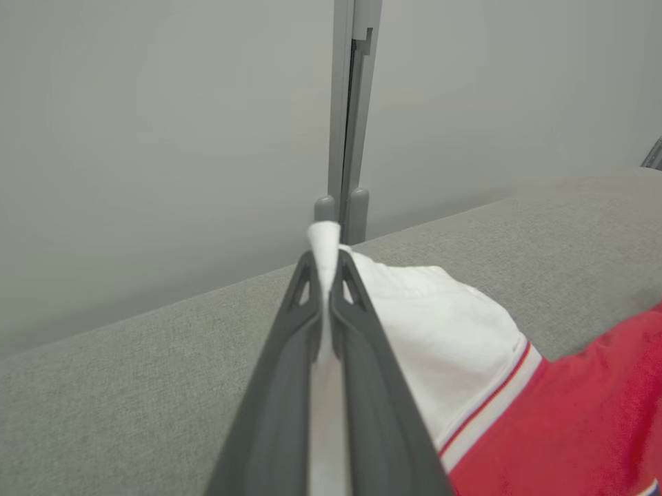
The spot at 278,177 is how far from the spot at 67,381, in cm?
Around 35.0 centimetres, point to point.
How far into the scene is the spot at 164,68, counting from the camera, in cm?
Its depth is about 34.5 centimetres.
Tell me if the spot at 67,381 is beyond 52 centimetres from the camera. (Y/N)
N
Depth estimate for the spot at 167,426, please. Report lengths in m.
The depth is 0.204 metres.
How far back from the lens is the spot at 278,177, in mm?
Close to 499 millimetres.
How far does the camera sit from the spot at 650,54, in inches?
The depth is 24.5 inches.
